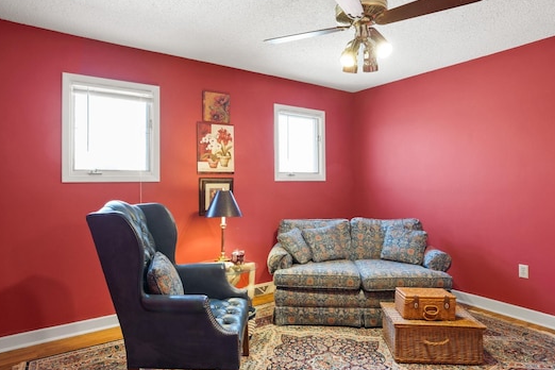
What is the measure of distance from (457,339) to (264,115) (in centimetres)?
285

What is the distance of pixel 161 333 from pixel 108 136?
76.9 inches

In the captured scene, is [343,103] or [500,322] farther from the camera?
[343,103]

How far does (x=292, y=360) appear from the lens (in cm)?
252

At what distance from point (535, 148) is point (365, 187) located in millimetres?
2000

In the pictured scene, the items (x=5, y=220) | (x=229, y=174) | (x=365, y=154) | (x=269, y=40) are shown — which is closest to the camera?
(x=269, y=40)

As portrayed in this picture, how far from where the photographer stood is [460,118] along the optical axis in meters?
3.77

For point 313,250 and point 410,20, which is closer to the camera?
point 410,20

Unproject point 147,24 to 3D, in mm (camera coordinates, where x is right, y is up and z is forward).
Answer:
(-1028, 1263, 2765)

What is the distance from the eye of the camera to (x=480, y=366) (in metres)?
2.45

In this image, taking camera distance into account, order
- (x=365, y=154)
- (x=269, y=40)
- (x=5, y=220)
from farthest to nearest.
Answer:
(x=365, y=154), (x=5, y=220), (x=269, y=40)

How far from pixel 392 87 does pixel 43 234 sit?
13.3ft

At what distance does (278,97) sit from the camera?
4.22 meters

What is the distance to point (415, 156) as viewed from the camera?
167 inches

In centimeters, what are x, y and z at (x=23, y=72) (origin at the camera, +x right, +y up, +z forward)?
(-197, 87, 272)

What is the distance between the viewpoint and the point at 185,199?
11.5 feet

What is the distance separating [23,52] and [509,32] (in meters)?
3.95

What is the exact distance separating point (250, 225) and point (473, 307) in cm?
245

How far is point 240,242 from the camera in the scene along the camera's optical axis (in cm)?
388

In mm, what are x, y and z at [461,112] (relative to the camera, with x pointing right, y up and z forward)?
(1953, 773, 3764)

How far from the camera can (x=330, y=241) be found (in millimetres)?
3693

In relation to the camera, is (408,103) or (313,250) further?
(408,103)

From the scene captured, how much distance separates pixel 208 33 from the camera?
2.94 meters
